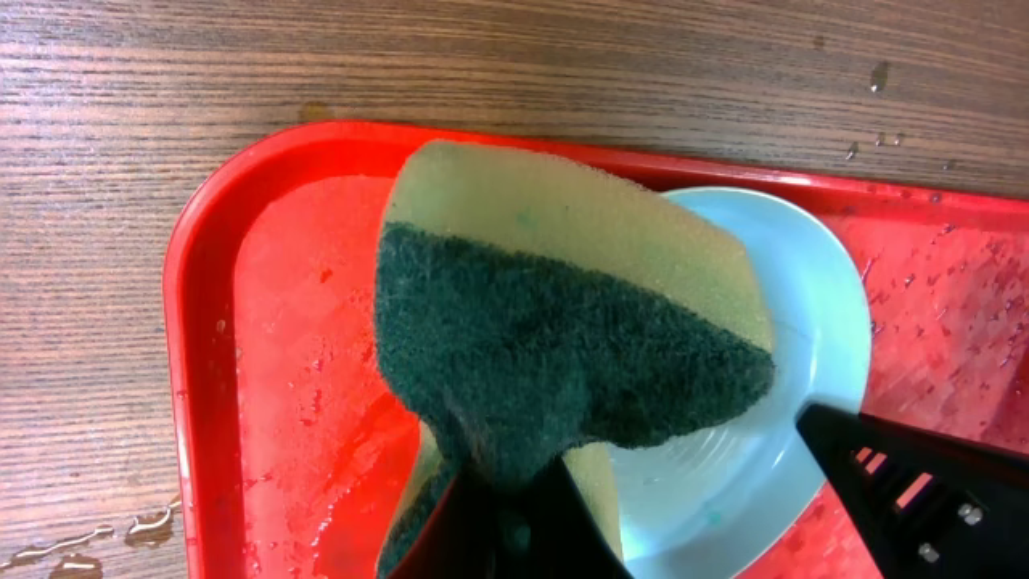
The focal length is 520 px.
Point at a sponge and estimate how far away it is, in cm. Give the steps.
Location: (573, 324)
Edges: (379, 358), (771, 350)
Size in the image = √((771 - 379)² + (358 - 350)²) = 392 px
Physical size ≈ 6.5 cm
Depth = focal length · physical size / size in the image = 520 · 6.5 / 392 = 8.6 cm
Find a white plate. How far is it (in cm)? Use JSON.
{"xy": [716, 489], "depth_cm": 23.7}
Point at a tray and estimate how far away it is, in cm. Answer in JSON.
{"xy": [295, 428], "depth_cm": 16.8}
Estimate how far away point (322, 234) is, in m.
0.151
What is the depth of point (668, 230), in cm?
9.0
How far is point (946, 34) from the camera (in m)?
0.197
